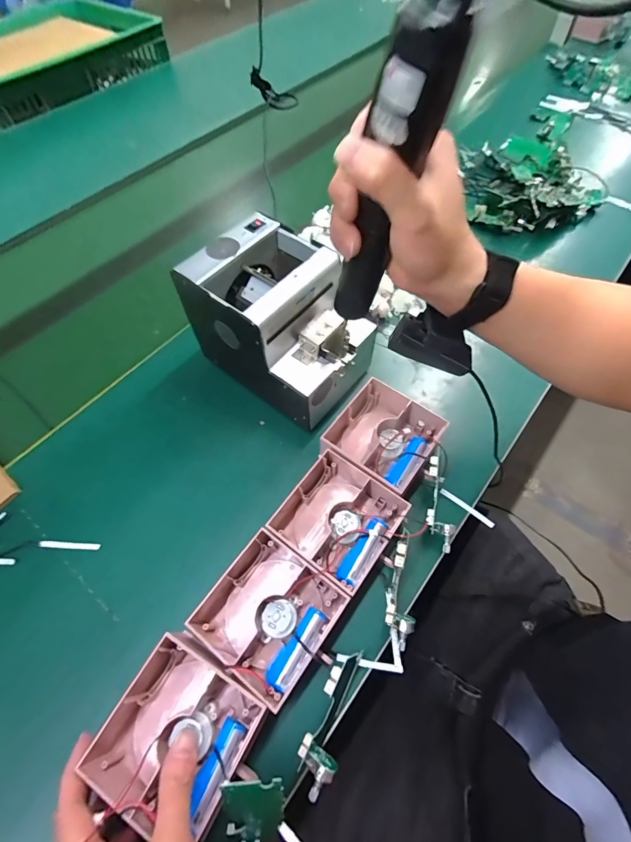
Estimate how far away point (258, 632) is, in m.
0.316
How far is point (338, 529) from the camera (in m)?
0.355
